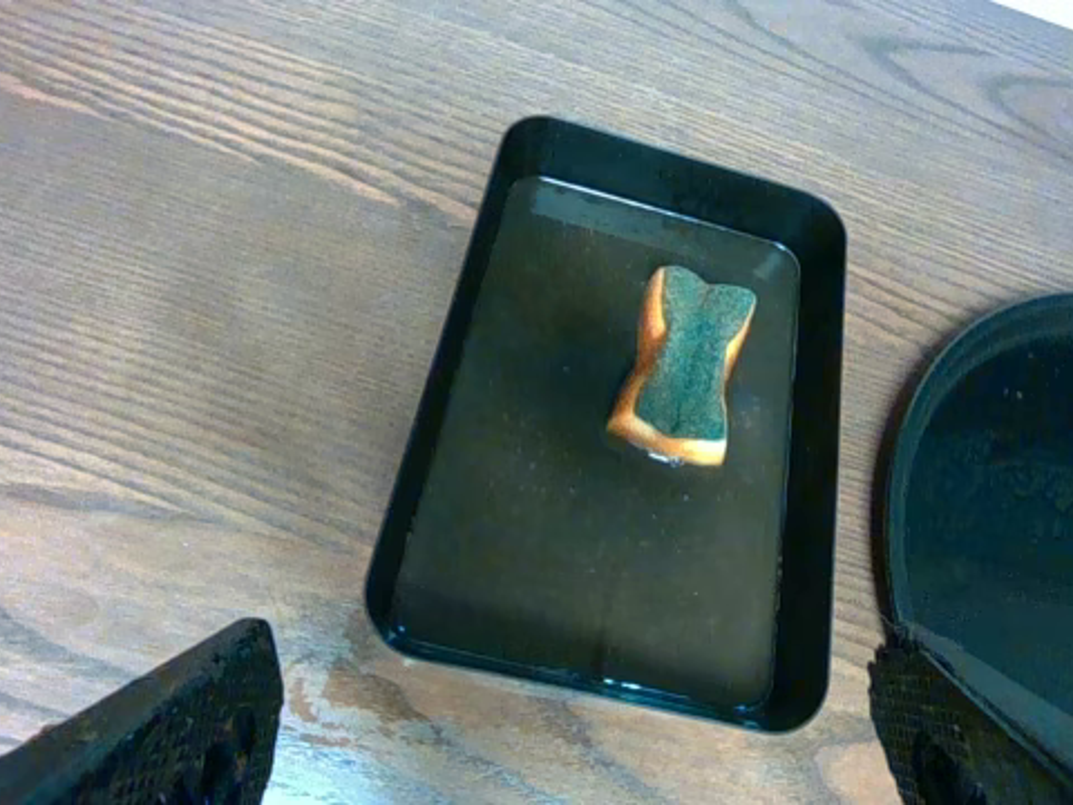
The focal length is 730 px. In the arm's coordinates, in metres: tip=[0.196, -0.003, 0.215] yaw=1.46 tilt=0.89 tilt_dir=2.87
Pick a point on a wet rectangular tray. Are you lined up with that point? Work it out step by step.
Wet rectangular tray: pixel (600, 571)
Where the gripper would land if lowered vertically: (463, 701)
Gap right in the image ≈ 0.056 m
Gap up in the image ≈ 0.055 m
Image right, in the arm's axes = (cos(yaw), sin(yaw)) = (cos(1.46), sin(1.46)) = (0.111, 0.994)
Image up, in the arm's axes = (-sin(yaw), cos(yaw)) = (-0.994, 0.111)
Move = gap right × image right + gap up × image up = 0.056 × (0.111, 0.994) + 0.055 × (-0.994, 0.111) = (-0.048, 0.062) m
New position = tip + move = (0.196, -0.003) + (-0.048, 0.062) = (0.148, 0.059) m
Distance to move = √((-0.048)² + 0.062²) = 0.078 m
Lined up (within 0.02 m)? 0.078 ≥ 0.02, so no
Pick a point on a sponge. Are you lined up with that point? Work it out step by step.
Sponge: pixel (669, 414)
Where the gripper would land if lowered vertically: (463, 701)
Gap right in the image ≈ 0.082 m
Gap up in the image ≈ 0.122 m
Image right, in the arm's axes = (cos(yaw), sin(yaw)) = (cos(1.46), sin(1.46)) = (0.111, 0.994)
Image up, in the arm's axes = (-sin(yaw), cos(yaw)) = (-0.994, 0.111)
Move = gap right × image right + gap up × image up = 0.082 × (0.111, 0.994) + 0.122 × (-0.994, 0.111) = (-0.112, 0.095) m
New position = tip + move = (0.196, -0.003) + (-0.112, 0.095) = (0.084, 0.092) m
Distance to move = √((-0.112)² + 0.095²) = 0.147 m
Lined up (within 0.02 m)? 0.147 ≥ 0.02, so no
